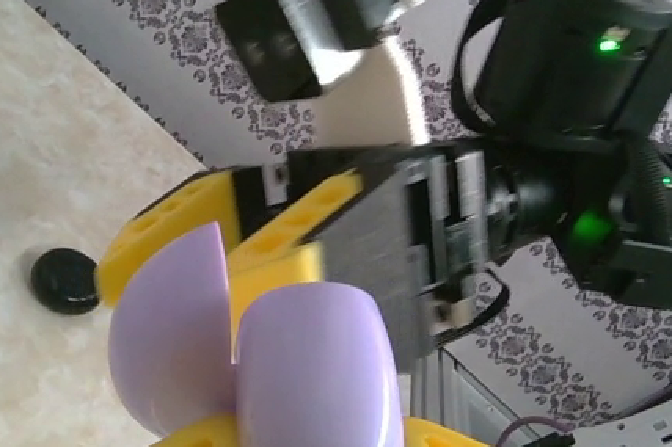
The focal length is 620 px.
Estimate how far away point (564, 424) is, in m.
0.81
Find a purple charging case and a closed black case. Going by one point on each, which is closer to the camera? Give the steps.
Purple charging case: pixel (310, 428), depth ≈ 6.9 cm
Closed black case: pixel (68, 279), depth ≈ 40.2 cm
Depths: 6.9 < 40.2
Closer to the camera: purple charging case
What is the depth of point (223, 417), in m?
0.09
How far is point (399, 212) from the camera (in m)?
0.17
